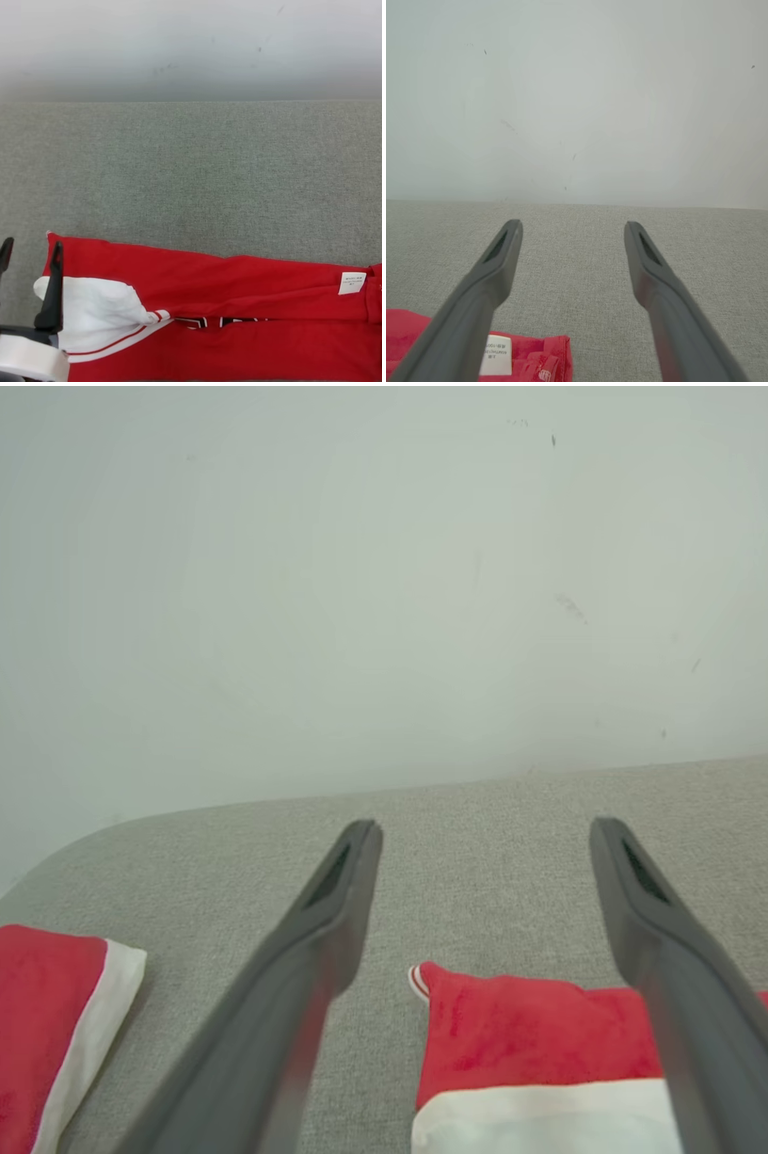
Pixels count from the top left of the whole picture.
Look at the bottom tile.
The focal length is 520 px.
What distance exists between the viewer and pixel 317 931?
8.0 centimetres

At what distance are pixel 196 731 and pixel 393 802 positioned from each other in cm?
38.5

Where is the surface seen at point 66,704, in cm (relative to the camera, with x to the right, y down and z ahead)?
(-38.4, -7.9, 70.7)

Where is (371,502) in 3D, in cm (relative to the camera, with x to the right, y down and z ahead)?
(-1.1, -27.7, 56.2)

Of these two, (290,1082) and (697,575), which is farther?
(697,575)

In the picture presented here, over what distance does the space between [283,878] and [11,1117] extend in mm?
170

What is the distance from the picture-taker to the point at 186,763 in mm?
734

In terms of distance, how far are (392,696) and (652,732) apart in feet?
1.13

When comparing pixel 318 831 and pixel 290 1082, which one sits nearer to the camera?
pixel 290 1082

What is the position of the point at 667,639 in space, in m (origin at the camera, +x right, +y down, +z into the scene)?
(0.340, -0.159, 0.589)

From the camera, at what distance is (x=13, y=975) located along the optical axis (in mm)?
244

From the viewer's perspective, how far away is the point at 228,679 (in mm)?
671

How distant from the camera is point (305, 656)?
64.8 cm

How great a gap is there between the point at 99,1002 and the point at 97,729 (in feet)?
1.79

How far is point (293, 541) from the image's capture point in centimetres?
58.9

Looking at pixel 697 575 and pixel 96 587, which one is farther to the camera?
pixel 96 587

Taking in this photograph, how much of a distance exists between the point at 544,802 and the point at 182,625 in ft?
1.57

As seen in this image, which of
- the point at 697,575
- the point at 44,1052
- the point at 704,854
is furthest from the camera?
the point at 697,575

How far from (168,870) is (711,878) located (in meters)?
0.35

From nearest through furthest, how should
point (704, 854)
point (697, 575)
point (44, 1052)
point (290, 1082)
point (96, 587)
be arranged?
point (290, 1082), point (44, 1052), point (704, 854), point (697, 575), point (96, 587)

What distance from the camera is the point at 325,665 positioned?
2.132ft

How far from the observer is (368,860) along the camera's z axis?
3.83 inches

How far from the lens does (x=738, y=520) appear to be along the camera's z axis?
0.52m
